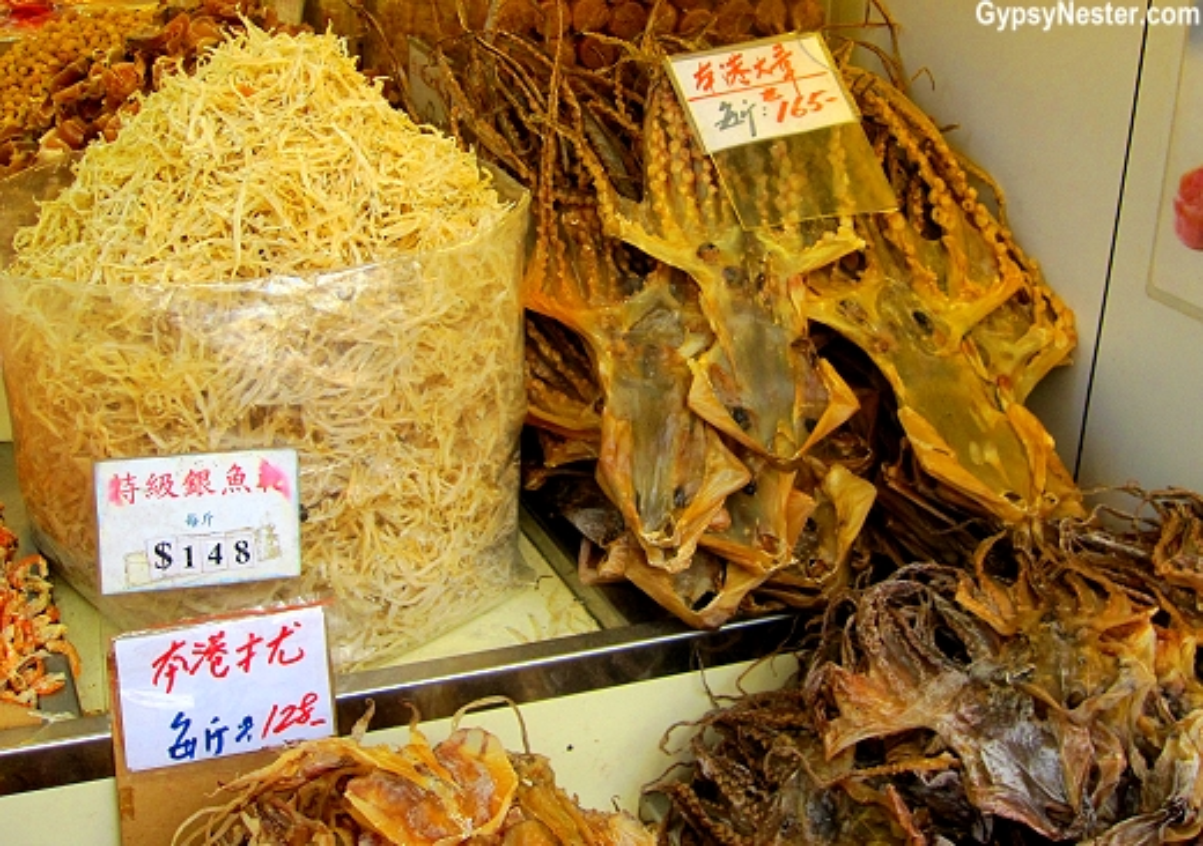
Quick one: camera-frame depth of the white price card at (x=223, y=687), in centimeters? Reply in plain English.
The white price card at (x=223, y=687) is at a depth of 133.7 centimeters.

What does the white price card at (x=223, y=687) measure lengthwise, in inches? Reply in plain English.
The maximum extent of the white price card at (x=223, y=687) is roughly 5.5 inches.

